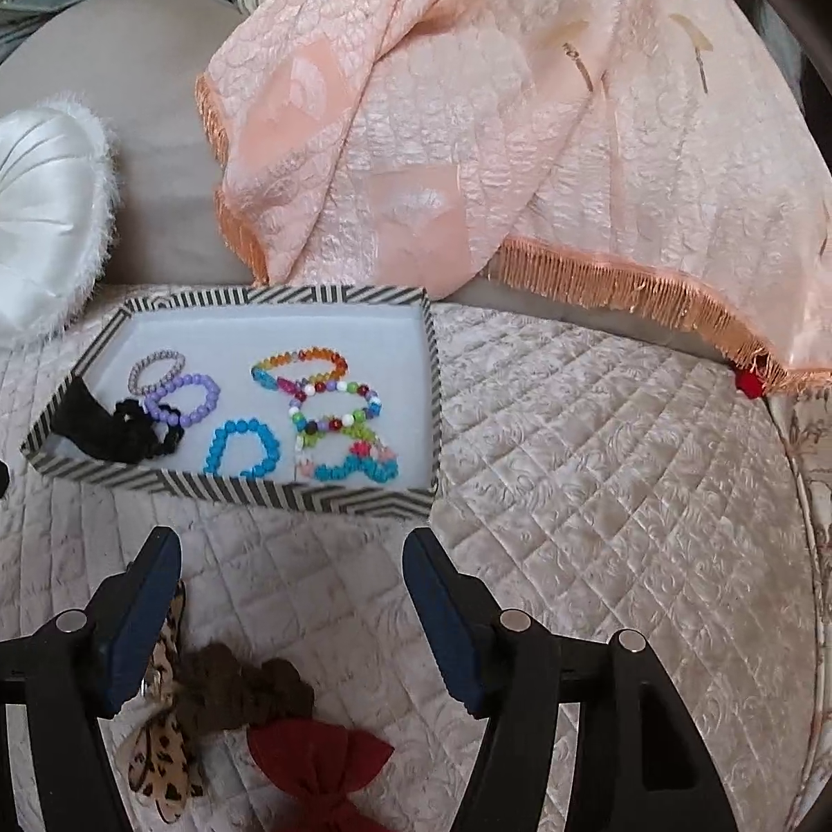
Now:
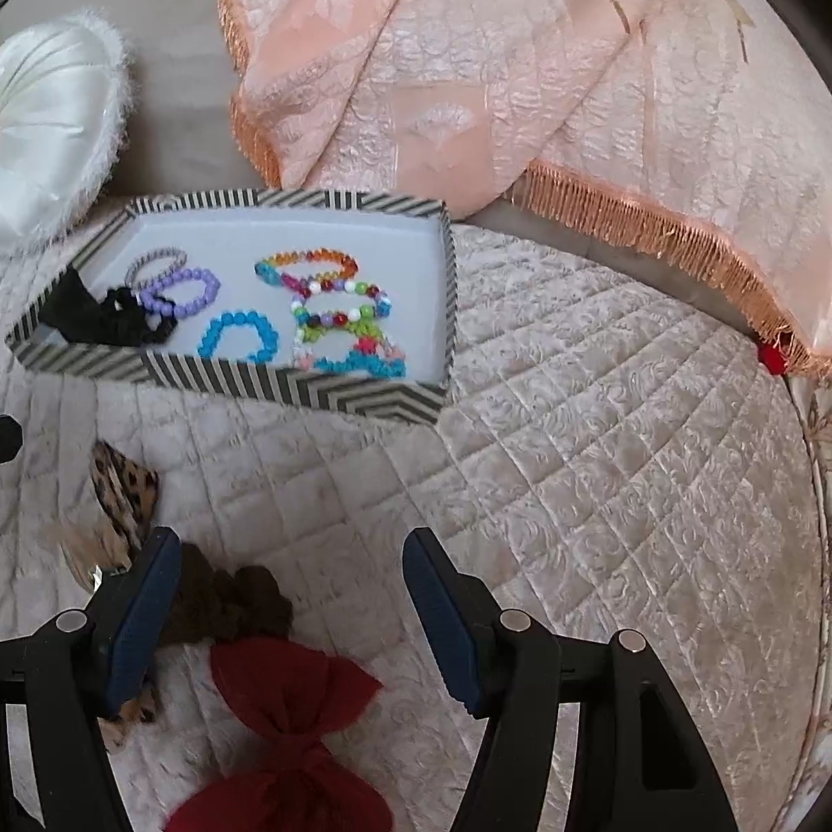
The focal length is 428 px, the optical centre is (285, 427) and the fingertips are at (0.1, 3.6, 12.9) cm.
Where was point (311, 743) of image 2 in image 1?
[339, 800]
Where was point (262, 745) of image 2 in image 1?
[297, 805]
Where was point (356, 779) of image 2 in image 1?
[379, 826]
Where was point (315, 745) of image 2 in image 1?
[342, 802]
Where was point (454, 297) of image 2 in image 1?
[438, 388]
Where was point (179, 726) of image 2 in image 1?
[224, 795]
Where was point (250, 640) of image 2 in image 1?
[279, 722]
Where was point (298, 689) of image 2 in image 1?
[323, 757]
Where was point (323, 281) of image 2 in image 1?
[316, 382]
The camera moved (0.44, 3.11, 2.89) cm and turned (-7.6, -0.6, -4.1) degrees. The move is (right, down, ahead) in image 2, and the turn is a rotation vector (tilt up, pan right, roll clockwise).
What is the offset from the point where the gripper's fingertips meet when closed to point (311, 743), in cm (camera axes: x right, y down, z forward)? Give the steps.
In image 1: (339, 800)
Lens distortion: too large to triangulate
Estimated depth ≈ 13.1 cm
Right of the camera ≈ 1.0 cm
Down from the camera ≈ 12.1 cm
From the fingertips = (right, down, depth) − fingertips = (1.0, 12.1, 13.1) − (0.1, 3.6, 12.9) = (0.9, 8.5, 0.2) cm
Is that point where the fingertips would close? no
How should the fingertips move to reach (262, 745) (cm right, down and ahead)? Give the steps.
In image 1: (297, 805)
Lens distortion: too large to triangulate
Estimated depth ≈ 14.3 cm
Right of the camera ≈ -1.0 cm
Down from the camera ≈ 13.4 cm
From the fingertips = (right, down, depth) − fingertips = (-1.0, 13.4, 14.3) − (0.1, 3.6, 12.9) = (-1.1, 9.8, 1.4) cm
Is that point where the fingertips would close? no
